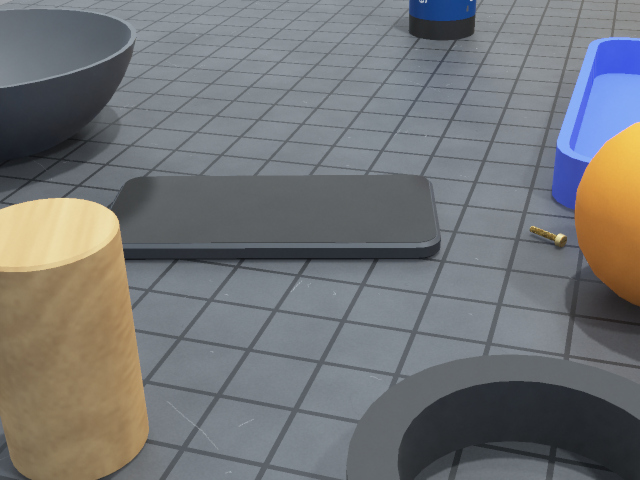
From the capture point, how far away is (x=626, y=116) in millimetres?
531

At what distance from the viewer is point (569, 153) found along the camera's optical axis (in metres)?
0.428

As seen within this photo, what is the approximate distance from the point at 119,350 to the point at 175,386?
2.20 inches

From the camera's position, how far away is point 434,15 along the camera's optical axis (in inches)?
26.91

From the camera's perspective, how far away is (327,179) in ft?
1.479

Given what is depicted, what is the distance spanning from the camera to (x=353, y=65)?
64.1cm

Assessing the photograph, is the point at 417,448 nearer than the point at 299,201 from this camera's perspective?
Yes

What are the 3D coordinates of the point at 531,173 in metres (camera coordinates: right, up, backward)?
(0.110, 0.035, -0.471)

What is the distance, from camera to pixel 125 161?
0.499m

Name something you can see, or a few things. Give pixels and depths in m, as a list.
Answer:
- cylinder [67, 342]: 0.253 m

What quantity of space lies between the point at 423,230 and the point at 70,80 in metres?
0.200

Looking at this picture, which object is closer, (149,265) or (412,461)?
(412,461)

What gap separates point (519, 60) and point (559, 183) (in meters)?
0.230

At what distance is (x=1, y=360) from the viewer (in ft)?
0.844

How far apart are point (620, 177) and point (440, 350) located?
90 millimetres

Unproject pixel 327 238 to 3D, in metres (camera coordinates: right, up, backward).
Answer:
(0.003, 0.001, -0.396)

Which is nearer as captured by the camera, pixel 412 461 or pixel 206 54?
pixel 412 461

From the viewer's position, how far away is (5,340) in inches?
9.92
